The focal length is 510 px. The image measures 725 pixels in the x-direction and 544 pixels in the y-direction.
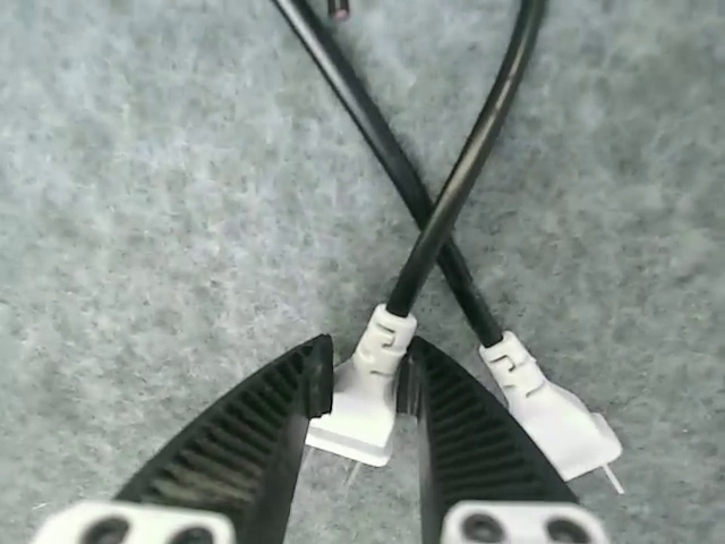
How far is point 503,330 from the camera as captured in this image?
0.423ft

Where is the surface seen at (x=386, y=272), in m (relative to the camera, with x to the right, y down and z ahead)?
(0.007, 0.001, 0.125)

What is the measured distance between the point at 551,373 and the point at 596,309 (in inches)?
0.80

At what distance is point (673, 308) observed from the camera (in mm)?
125

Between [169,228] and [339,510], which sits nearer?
[169,228]

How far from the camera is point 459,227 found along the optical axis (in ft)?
0.393

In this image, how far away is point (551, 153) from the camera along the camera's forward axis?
11.3 centimetres

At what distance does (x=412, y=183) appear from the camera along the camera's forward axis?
0.116m

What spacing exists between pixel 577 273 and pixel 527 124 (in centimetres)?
3.7

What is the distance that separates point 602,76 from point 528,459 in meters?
0.079

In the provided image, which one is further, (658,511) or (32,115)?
(658,511)

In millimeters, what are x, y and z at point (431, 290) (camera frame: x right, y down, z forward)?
(18, 6, 128)

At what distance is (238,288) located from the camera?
126mm

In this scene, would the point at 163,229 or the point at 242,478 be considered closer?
the point at 242,478

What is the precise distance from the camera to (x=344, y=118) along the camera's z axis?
115mm

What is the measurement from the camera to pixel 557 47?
0.352 ft

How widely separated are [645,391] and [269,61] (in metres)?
0.123
